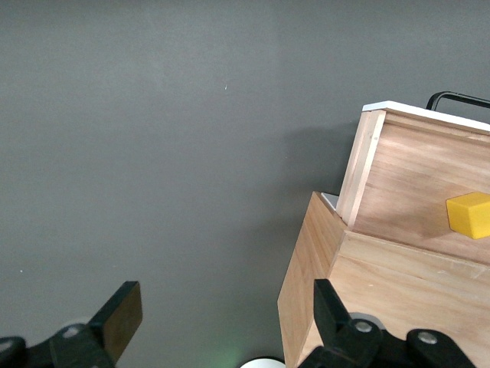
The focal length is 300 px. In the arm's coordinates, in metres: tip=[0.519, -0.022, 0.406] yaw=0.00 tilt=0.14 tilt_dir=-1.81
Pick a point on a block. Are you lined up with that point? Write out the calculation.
Block: pixel (468, 210)
Spot straight below the gripper: (248, 172)
Gap right in the picture ≈ 0.306 m
Gap up in the picture ≈ -0.030 m
Picture right, in the arm's axes = (cos(yaw), sin(yaw)) = (cos(0.00), sin(0.00)) = (1.000, 0.000)
Picture up, in the arm's axes = (-sin(yaw), cos(yaw)) = (0.000, 1.000)
Move = gap right × picture right + gap up × picture up = 0.306 × (1.000, 0.000) + (-0.030) × (0.000, 1.000) = (0.306, -0.030) m
Target = tip + move = (0.519, -0.022) + (0.306, -0.030) = (0.825, -0.052) m
Distance to move = √(0.306² + (-0.030)²) = 0.307 m
Lined up (within 0.02 m)? 0.307 ≥ 0.02, so no
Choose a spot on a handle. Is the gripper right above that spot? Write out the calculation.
Handle: pixel (465, 99)
Spot straight below the gripper: (248, 172)
Gap right in the picture ≈ 0.291 m
Gap up in the picture ≈ 0.118 m
Picture right, in the arm's axes = (cos(yaw), sin(yaw)) = (cos(0.00), sin(0.00)) = (1.000, 0.000)
Picture up, in the arm's axes = (-sin(yaw), cos(yaw)) = (0.000, 1.000)
Move = gap right × picture right + gap up × picture up = 0.291 × (1.000, 0.000) + 0.118 × (0.000, 1.000) = (0.291, 0.118) m
Target = tip + move = (0.519, -0.022) + (0.291, 0.118) = (0.810, 0.096) m
Distance to move = √(0.291² + 0.118²) = 0.314 m
Lined up (within 0.02 m)? 0.314 ≥ 0.02, so no
